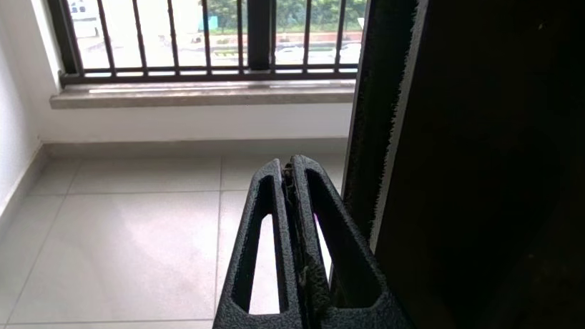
estimated depth of the spot at pixel <36, 16> ... 1.64 m
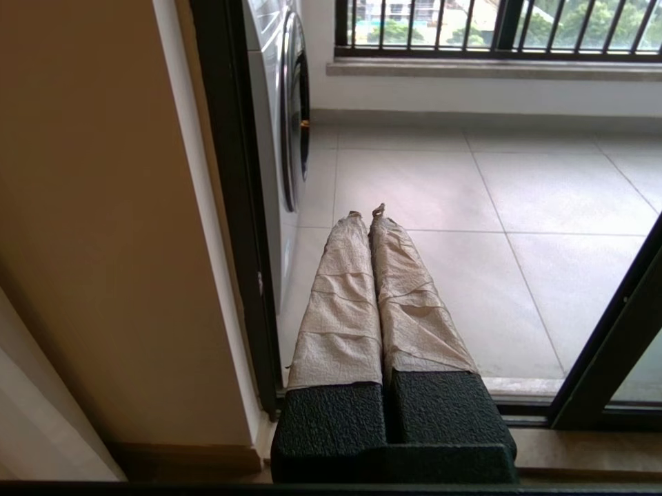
estimated depth of the spot at pixel <245, 253> ... 0.60 m
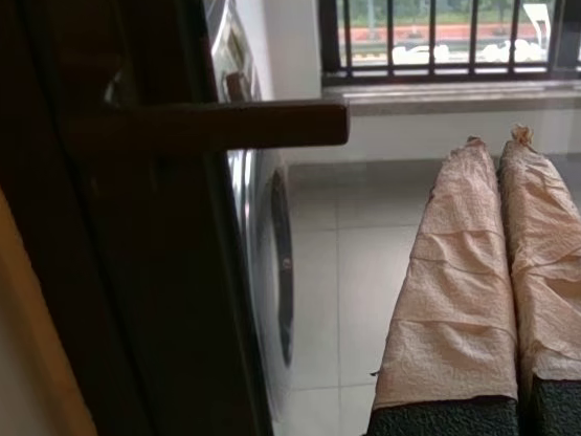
estimated depth of the spot at pixel <146, 414> ... 0.37 m
